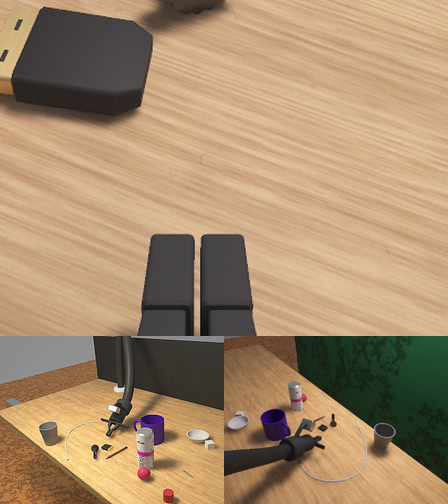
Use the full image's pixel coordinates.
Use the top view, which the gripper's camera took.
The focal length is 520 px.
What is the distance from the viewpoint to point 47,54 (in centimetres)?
12.8

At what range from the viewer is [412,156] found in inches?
5.55

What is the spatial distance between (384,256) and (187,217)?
0.046 metres

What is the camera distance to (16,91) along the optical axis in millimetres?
125

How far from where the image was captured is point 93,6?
6.14 inches

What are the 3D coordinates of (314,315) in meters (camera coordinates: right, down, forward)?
(0.019, 0.031, 0.110)

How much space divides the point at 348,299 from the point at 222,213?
0.033m

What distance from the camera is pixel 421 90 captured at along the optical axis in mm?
157

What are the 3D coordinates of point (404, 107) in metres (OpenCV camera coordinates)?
(0.052, -0.017, 0.151)

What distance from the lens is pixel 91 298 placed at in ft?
0.342

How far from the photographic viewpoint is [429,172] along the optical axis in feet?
0.454

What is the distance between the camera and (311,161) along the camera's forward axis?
134 mm
